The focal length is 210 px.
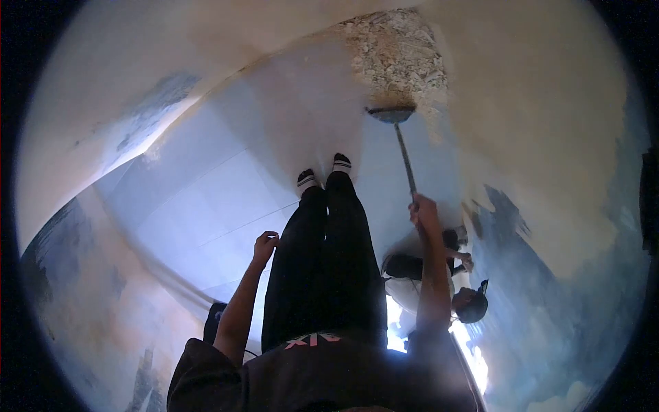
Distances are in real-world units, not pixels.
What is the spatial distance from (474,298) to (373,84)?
4.545 ft

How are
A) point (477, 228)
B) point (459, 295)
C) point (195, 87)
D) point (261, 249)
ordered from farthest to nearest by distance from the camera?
point (477, 228) → point (459, 295) → point (195, 87) → point (261, 249)

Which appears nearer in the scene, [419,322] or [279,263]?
[419,322]

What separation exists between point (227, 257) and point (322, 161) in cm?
101.2

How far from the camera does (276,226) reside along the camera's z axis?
49.79 inches

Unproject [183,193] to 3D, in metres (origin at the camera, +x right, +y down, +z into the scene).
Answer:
(-1.104, -0.062, 1.217)

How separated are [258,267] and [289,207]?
681 mm

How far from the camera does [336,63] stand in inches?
34.69

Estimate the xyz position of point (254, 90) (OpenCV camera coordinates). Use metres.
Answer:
(-0.429, -0.583, 0.923)

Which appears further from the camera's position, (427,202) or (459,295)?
(459,295)

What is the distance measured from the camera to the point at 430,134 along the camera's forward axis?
1.149m

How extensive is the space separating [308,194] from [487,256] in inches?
49.60

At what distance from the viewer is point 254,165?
3.712 feet

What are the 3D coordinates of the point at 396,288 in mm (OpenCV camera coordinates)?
(421, 615, 1366)

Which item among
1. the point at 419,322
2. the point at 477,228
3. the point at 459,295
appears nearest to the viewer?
the point at 419,322

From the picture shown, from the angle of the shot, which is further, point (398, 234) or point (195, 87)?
point (398, 234)

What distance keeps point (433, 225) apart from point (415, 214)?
0.180ft

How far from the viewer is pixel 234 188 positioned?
119.3cm

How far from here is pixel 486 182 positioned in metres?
0.964

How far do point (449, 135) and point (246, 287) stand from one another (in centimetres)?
126.5

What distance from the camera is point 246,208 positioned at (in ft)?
4.049

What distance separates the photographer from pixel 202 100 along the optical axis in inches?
33.65

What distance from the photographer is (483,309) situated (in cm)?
88.7
